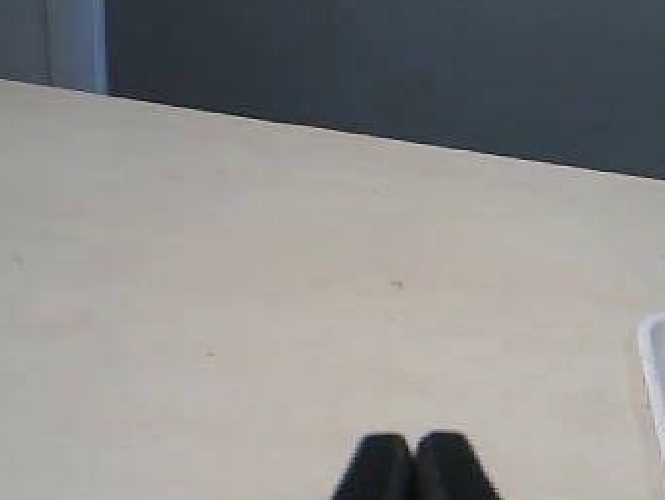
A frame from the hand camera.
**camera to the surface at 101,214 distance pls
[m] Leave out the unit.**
0.578

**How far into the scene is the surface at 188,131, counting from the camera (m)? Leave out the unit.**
0.694

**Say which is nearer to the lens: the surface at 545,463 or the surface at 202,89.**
surface at 545,463

